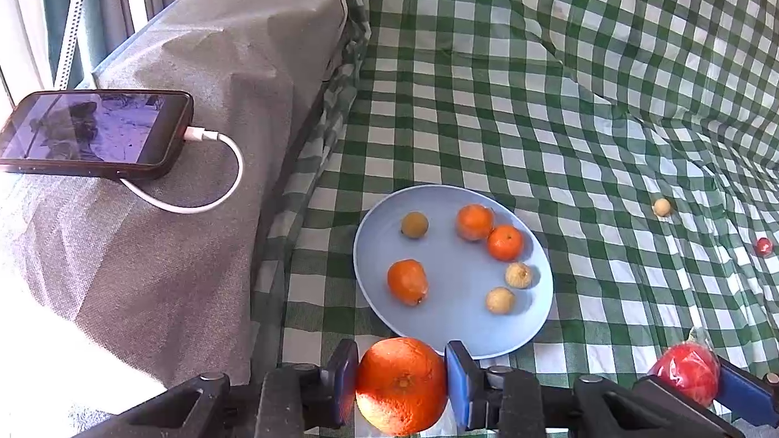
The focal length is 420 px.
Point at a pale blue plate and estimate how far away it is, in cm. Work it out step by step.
Location: (460, 270)
Opposite edges: (358, 228), (549, 312)
Size in pixels = √((549 − 358)² + (312 − 228)²) = 209 px
Physical size ≈ 19.4 cm
Depth = focal length × physical size / size in pixels = 420 × 19.4 / 209 = 39.0 cm
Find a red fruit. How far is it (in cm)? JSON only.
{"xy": [687, 366], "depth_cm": 13.2}
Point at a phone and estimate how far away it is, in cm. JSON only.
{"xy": [108, 134], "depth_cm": 21.0}
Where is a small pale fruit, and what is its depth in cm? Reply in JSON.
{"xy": [500, 301], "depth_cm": 36.7}
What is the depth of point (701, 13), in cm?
53.3
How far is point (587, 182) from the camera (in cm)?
53.1
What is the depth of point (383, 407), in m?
0.13
